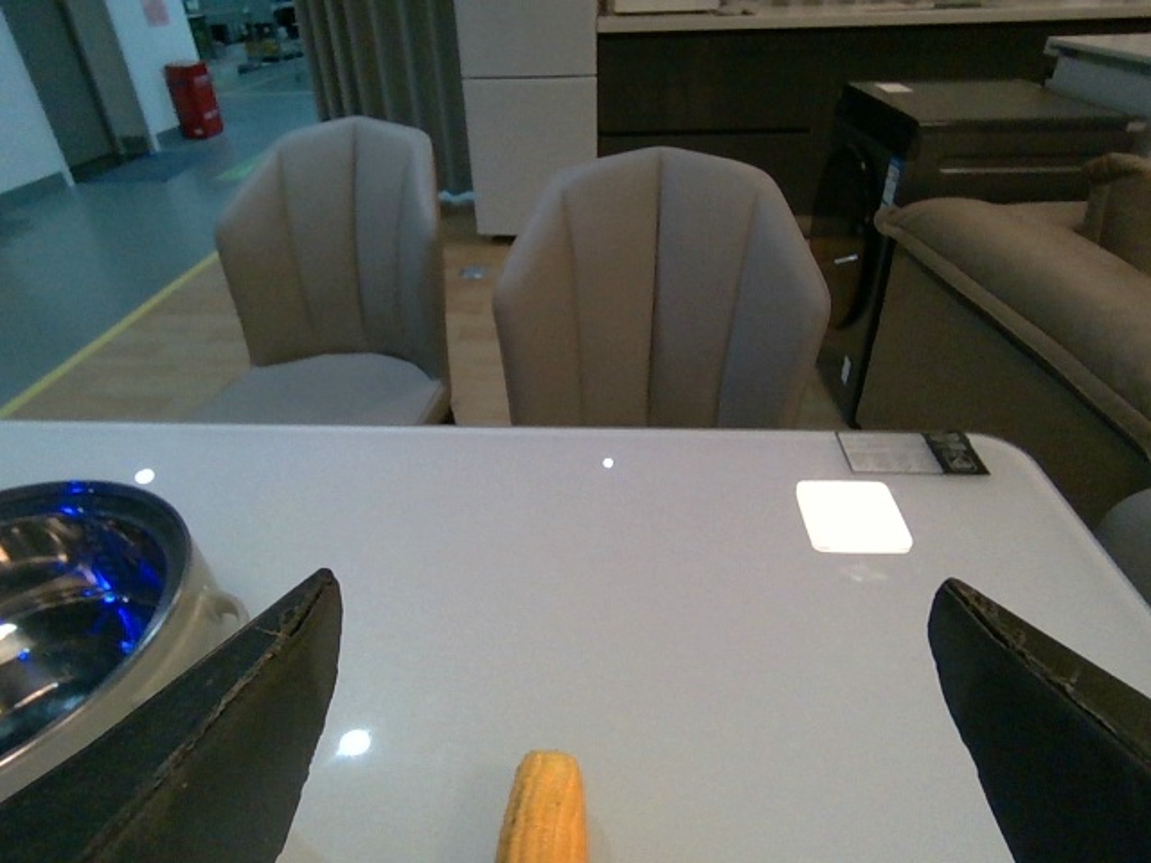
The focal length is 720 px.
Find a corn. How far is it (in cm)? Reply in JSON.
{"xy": [544, 811], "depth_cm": 37.2}
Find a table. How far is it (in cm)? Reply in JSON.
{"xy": [630, 542], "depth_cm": 64.3}
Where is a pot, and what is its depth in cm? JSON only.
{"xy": [81, 596], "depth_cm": 47.2}
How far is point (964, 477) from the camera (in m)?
0.715
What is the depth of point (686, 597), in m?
0.587
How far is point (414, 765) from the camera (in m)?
0.451
